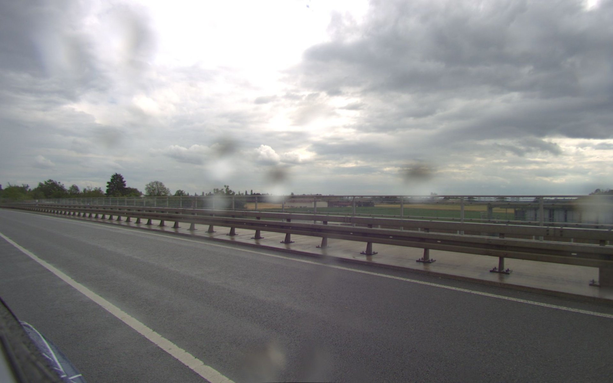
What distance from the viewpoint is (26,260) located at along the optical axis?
292 inches

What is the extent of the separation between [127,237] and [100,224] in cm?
784

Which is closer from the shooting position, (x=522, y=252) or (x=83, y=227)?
(x=522, y=252)

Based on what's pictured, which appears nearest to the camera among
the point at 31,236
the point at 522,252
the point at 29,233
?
the point at 522,252

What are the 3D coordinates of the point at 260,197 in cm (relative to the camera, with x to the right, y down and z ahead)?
(-191, 30, 1478)

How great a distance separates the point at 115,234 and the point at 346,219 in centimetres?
1012

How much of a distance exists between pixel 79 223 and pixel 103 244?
10.1 metres

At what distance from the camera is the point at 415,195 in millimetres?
9892

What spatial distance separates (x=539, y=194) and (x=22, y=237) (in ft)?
55.5

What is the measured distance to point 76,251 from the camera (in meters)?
8.70

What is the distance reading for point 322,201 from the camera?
12.4 m

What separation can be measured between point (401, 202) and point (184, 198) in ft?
45.8

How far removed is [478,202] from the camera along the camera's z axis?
876cm

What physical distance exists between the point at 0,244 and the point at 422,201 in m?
13.5

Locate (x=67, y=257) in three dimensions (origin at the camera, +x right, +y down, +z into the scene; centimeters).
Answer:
(-576, 160, 784)

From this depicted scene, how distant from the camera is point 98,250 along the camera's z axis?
871 cm

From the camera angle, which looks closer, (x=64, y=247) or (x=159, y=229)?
(x=64, y=247)

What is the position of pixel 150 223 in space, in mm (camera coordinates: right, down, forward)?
(-7283, 1549, 15377)

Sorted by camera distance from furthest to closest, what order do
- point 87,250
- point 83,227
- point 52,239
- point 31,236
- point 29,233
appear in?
1. point 83,227
2. point 29,233
3. point 31,236
4. point 52,239
5. point 87,250

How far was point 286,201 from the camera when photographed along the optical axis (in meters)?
13.7

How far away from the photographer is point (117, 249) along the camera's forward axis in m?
8.90

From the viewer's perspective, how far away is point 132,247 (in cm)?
929
